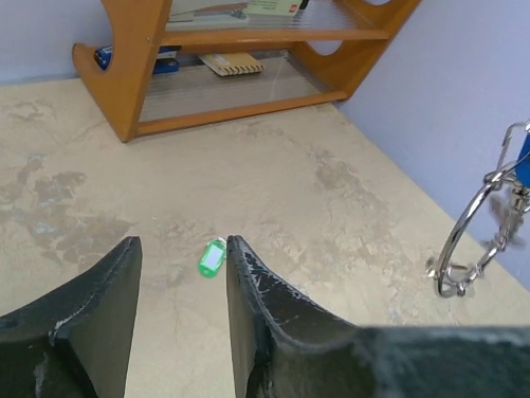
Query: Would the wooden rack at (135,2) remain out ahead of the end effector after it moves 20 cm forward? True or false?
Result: true
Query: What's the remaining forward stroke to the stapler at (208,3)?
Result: about 39.8 cm
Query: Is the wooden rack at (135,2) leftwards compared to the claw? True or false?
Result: true
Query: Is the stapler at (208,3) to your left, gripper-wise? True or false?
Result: false
